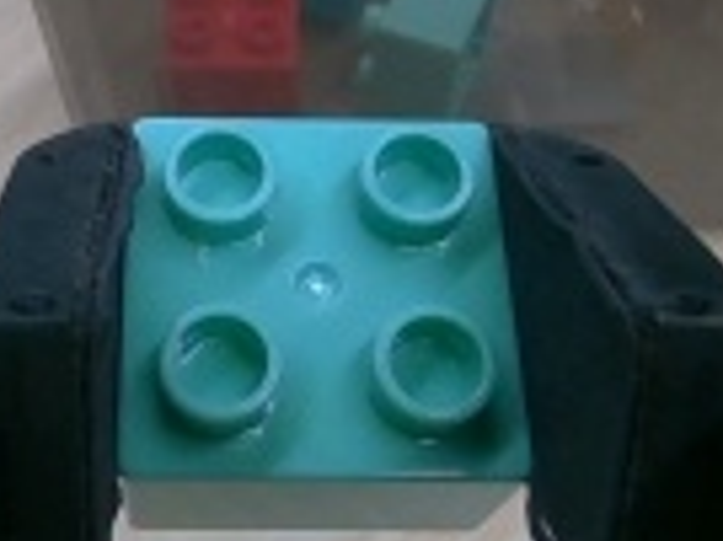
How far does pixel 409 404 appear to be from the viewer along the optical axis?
9.2 cm

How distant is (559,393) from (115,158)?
0.041 m

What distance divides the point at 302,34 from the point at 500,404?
0.112 metres

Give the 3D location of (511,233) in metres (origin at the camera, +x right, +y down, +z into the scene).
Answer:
(0.012, -0.003, 0.101)

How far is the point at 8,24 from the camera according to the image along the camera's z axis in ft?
0.961

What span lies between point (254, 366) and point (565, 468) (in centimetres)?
2.5

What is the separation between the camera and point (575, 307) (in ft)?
0.282

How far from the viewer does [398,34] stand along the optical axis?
0.648 feet

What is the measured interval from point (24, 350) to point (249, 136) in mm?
39

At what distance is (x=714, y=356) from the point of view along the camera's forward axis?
0.252ft

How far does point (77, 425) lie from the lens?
0.074 meters

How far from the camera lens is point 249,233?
102 mm

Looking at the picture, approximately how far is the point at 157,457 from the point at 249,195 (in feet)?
0.092

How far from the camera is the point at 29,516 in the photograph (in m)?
0.075

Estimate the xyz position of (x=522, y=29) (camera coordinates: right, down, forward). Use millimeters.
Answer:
(27, -41, 200)

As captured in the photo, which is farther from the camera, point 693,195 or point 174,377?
point 693,195

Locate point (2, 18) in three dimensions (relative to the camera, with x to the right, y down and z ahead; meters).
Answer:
(-0.095, -0.066, 0.294)

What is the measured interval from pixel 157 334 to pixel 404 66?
0.120 meters

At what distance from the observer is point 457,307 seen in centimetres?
10.0
